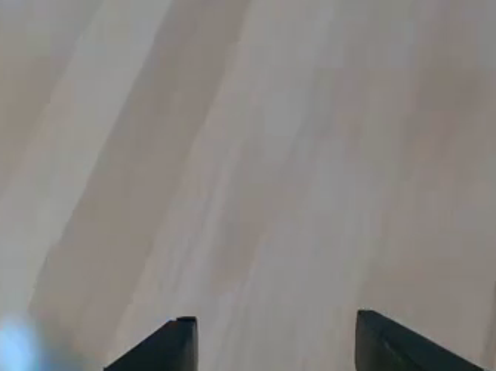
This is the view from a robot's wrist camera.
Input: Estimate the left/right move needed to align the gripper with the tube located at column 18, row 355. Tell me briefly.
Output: Estimate: 9.5 cm to the left.
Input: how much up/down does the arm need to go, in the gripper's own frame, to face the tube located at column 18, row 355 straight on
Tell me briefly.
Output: Around 5.2 cm down, I think.
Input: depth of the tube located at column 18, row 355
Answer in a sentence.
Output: I'd say 19.1 cm.
